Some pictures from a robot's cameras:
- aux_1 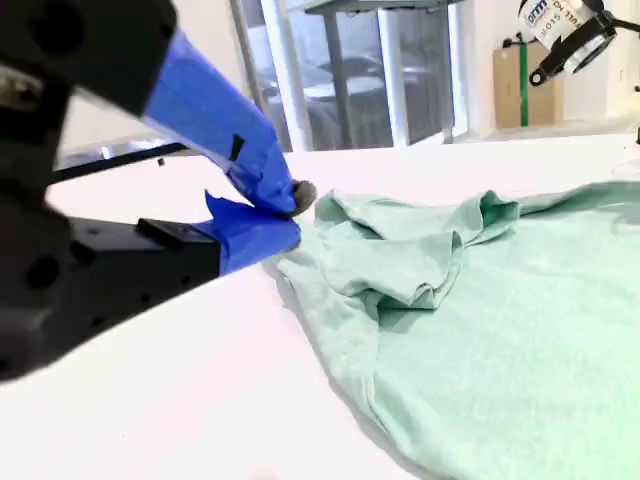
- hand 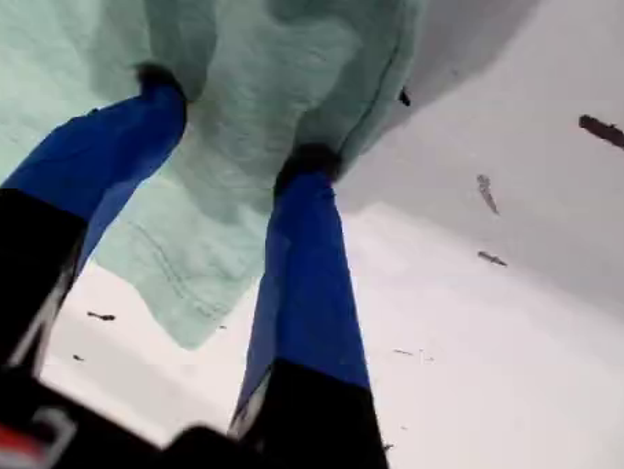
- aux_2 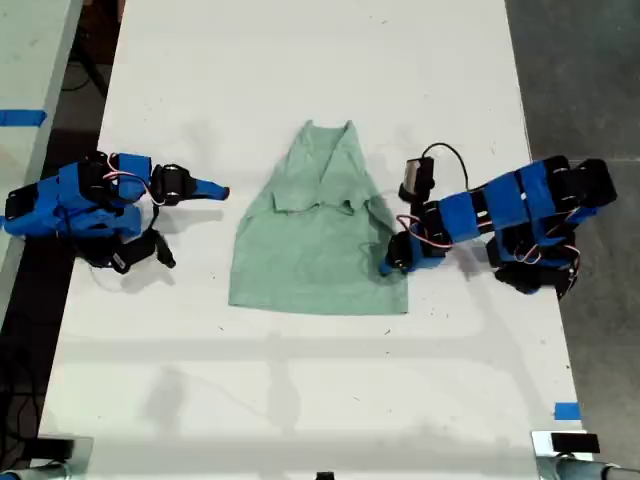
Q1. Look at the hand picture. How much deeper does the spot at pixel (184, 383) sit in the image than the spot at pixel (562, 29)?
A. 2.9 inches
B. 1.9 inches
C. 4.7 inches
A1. C.

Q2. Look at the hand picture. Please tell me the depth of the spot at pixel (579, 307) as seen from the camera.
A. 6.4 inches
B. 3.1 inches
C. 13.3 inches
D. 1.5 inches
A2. A.

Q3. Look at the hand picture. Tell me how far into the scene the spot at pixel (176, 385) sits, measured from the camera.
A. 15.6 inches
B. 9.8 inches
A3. B.

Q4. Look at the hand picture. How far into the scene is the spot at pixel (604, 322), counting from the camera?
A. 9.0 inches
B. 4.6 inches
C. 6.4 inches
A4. C.

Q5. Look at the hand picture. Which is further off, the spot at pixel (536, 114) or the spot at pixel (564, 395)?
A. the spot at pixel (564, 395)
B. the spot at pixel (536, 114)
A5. A.

